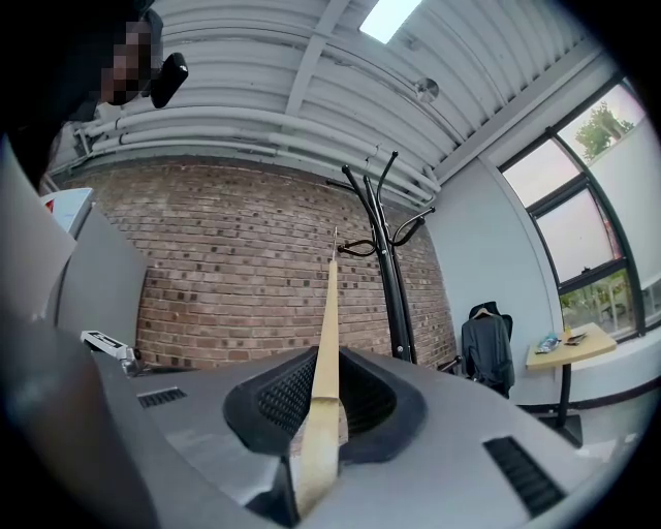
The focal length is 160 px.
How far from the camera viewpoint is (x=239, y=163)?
1054 millimetres

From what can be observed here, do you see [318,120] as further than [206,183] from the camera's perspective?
Yes

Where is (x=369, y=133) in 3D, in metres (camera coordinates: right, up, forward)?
(0.388, 1.336, 1.294)

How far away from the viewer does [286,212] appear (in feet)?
3.568

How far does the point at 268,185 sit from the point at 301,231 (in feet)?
1.573

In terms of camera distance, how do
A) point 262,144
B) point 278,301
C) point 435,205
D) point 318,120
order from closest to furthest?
point 278,301
point 262,144
point 318,120
point 435,205

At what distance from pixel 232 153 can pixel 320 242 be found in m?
1.110

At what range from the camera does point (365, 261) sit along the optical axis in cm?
123.9

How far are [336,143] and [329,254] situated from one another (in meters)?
1.026

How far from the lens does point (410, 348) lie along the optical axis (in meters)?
0.321

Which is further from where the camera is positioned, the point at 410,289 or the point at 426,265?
the point at 426,265

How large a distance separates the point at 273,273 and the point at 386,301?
0.720m

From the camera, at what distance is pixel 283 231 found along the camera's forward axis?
3.368ft

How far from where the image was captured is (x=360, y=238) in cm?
130.7

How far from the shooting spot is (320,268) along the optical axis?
1057 mm

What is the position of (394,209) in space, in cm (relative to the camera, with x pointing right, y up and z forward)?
(73.5, 65.0, 169.5)

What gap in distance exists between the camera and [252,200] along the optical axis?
1002mm

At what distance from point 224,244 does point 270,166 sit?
0.806 meters

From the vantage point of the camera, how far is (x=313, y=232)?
1.126 metres

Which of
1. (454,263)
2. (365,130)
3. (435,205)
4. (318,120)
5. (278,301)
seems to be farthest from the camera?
(435,205)

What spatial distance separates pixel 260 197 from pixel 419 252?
1675 millimetres

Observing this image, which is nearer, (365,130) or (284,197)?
(284,197)

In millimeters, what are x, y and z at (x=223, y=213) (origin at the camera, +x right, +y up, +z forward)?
(-710, 340, 886)
